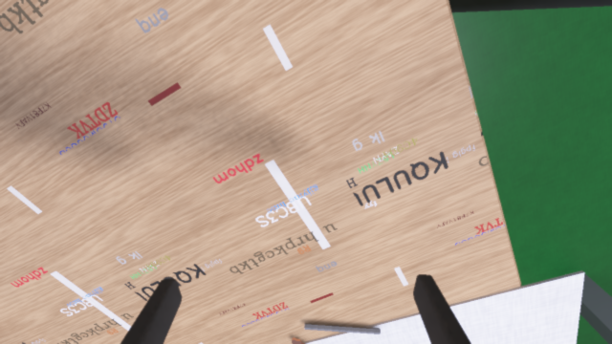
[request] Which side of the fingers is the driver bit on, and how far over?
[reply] Right 3.6 centimetres.
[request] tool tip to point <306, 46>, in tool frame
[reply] Right 0.4 centimetres, then up 8.2 centimetres, then forward 8.7 centimetres.
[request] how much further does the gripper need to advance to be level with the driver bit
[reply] 8.0 centimetres.
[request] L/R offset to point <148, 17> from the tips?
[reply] Left 7.6 centimetres.
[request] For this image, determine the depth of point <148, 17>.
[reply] 14.5 centimetres.
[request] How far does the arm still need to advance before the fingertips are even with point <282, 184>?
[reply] 8.6 centimetres.
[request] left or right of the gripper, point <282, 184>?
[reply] Left.
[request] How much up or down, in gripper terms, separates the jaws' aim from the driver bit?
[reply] Down 15.1 centimetres.
